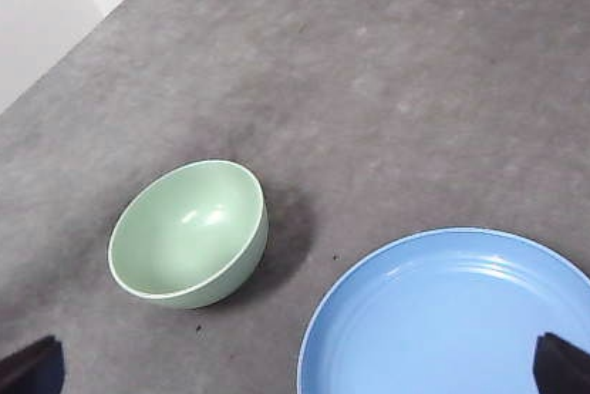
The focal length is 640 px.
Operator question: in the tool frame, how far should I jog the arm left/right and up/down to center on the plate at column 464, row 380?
Move 10.4 centimeters right and 18.1 centimeters down.
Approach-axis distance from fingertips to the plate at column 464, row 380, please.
Roughly 23.4 centimeters ahead of the tips.
